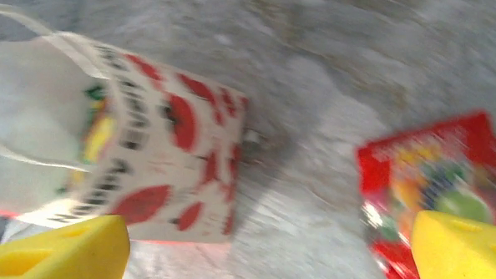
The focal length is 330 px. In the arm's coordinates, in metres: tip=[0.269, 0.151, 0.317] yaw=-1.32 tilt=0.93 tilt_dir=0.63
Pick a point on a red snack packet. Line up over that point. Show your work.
Red snack packet: at (446, 167)
Spot straight below the gripper: (391, 235)
Error right in the image ≈ 0.057 m
Error up in the image ≈ 0.053 m
Image right, in the arm's axes = (cos(yaw), sin(yaw)) = (cos(-1.32), sin(-1.32)) = (0.248, -0.969)
Image up, in the arm's axes = (-sin(yaw), cos(yaw)) = (0.969, 0.248)
Move = error right × image right + error up × image up = 0.057 × (0.248, -0.969) + 0.053 × (0.969, 0.248) = (0.065, -0.042) m
New position = tip + move = (0.269, 0.151) + (0.065, -0.042) = (0.334, 0.109) m
Length of the move = √(0.065² + (-0.042)²) = 0.077 m
Lined up before the move (within 0.02 m)? 0.077 ≥ 0.02, so no
